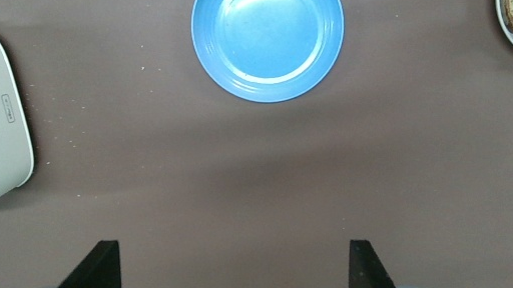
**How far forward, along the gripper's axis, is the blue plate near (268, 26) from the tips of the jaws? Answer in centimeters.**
36.8

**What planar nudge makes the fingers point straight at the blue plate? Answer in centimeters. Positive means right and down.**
1.9, -13.1

